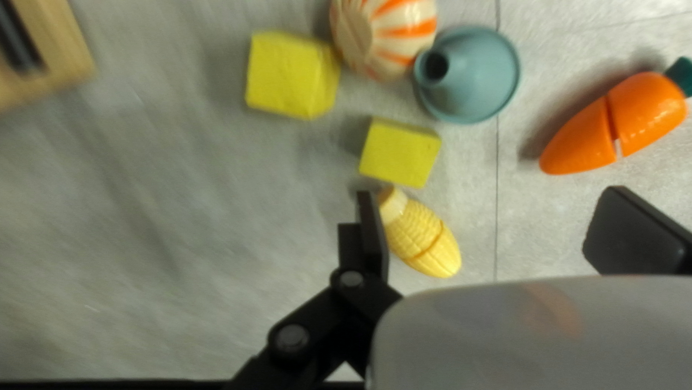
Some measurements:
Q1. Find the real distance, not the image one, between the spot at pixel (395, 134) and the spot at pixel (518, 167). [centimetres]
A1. 9.1 cm

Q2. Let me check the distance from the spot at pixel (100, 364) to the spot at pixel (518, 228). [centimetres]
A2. 43.9 cm

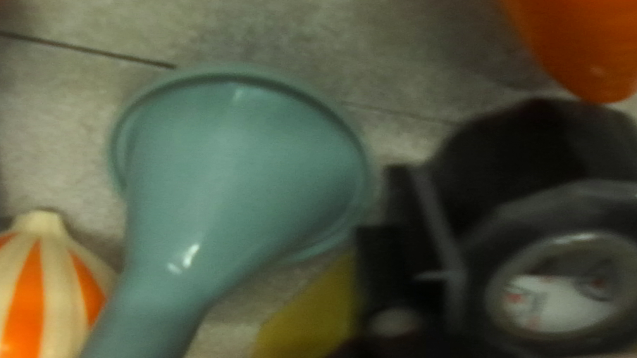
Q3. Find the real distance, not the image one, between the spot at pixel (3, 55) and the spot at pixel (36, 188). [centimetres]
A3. 3.3 cm

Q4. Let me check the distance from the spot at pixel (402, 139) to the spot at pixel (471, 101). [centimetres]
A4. 1.6 cm

